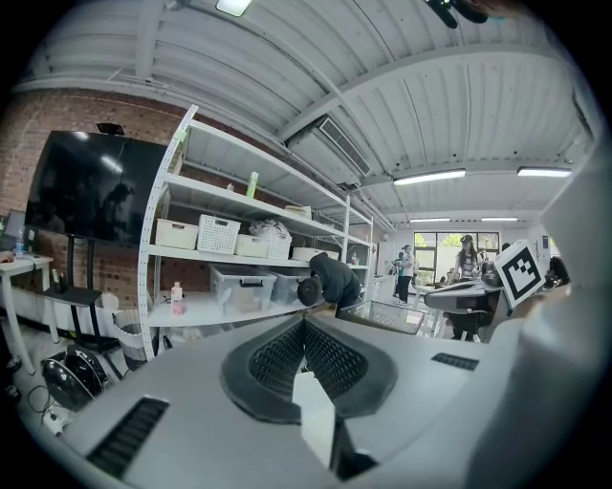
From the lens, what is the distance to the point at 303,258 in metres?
1.530

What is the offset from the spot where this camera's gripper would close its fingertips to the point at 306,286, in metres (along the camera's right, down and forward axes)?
(0.020, 0.228, 0.900)

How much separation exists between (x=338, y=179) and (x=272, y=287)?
2248 millimetres

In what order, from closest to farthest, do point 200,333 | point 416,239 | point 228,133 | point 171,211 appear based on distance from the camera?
1. point 200,333
2. point 171,211
3. point 228,133
4. point 416,239

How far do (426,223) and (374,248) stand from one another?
12.693 feet

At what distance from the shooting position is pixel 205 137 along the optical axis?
765 millimetres

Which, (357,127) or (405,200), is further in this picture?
(405,200)

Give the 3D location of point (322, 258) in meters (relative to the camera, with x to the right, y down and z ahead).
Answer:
(0.174, 0.100, 1.231)

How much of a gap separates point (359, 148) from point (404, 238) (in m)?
4.572

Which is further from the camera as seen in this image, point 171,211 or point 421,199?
point 421,199

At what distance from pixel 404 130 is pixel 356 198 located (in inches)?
64.45

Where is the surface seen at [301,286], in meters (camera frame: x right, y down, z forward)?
(-0.006, 0.285, 1.021)

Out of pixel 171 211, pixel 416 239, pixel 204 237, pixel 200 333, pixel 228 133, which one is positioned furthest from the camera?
pixel 416 239

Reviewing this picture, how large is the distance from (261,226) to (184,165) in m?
1.029

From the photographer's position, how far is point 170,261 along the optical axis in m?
1.055

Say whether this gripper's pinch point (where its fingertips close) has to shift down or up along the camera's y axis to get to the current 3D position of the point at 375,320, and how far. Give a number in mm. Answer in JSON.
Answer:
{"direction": "down", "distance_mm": 510}

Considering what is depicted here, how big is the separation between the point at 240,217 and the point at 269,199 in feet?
1.590

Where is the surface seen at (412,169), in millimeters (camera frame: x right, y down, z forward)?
(2016, -1422, 2076)

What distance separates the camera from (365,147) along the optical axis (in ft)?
6.279

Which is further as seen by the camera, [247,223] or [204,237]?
[247,223]

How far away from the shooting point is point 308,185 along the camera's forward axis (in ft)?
4.912

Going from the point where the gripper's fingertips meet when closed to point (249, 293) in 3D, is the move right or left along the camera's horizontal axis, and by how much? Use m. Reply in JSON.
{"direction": "left", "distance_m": 0.381}

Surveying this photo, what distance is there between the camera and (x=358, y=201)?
3.035 m

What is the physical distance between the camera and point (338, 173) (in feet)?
7.417

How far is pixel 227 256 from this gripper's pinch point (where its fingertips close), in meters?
0.896

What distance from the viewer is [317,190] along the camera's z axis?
5.145 feet

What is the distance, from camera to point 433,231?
446.0 cm
